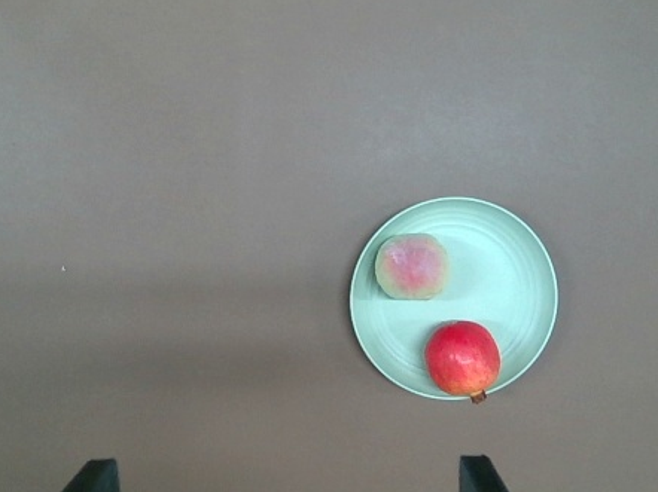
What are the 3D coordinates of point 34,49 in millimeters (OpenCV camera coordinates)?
(-332, -222, 650)

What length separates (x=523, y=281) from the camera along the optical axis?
2.082 ft

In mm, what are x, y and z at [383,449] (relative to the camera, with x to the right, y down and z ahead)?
(64, 239, 670)

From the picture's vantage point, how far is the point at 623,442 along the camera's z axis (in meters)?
0.653

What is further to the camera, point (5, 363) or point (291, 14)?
point (5, 363)

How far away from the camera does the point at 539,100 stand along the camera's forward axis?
62.6 centimetres

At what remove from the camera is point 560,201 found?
0.634m

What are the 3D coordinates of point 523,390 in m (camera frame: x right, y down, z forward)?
(0.222, 0.165, 0.654)

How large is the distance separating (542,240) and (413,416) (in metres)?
0.250

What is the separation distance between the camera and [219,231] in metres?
0.657

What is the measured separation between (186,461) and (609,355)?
50.7 cm

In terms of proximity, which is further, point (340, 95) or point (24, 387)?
point (24, 387)

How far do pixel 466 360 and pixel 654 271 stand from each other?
24.2 centimetres

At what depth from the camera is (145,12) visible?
2.099 feet

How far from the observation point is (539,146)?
24.80 inches

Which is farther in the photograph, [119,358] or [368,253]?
[119,358]

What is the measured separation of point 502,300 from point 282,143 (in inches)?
11.88

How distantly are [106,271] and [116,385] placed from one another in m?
0.138

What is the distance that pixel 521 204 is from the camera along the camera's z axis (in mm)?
636

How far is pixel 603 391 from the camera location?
2.130 ft

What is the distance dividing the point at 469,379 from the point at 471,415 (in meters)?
0.098
